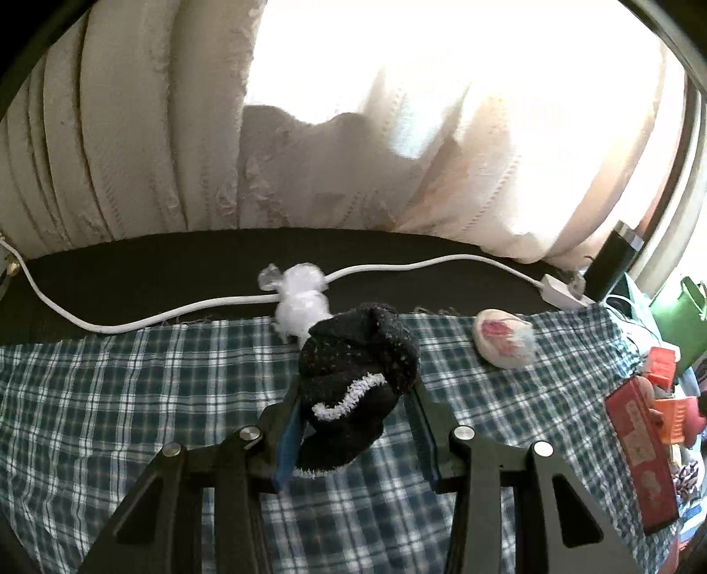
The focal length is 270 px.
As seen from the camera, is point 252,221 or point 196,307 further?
point 252,221

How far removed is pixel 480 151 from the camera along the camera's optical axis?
0.861ft

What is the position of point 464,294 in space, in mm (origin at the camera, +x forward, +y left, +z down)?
(313, -130, -20)

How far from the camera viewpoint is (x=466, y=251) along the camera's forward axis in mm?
384

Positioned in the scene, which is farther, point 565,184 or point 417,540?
point 565,184

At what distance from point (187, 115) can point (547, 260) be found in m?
0.61

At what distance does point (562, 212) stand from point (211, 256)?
0.45m

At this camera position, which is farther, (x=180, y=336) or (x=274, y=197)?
(x=274, y=197)

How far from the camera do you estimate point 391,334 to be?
9.1 centimetres

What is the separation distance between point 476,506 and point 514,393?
0.724ft

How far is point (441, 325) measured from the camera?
266 mm

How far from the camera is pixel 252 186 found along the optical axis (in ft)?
0.89

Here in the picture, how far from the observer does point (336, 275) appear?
26.1 cm

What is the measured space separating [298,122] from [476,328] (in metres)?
0.28

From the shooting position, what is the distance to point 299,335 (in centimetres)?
19.6

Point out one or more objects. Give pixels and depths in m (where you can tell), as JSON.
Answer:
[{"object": "white power cable", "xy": [176, 311]}, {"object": "blue-and-white plaid cloth", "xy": [132, 397], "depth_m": 0.142}, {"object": "red cardboard box", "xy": [640, 455]}, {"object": "crumpled white plastic wad", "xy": [300, 304], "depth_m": 0.196}]

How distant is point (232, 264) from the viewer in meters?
0.27

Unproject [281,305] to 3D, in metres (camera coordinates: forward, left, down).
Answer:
(0.200, 0.057, -0.004)
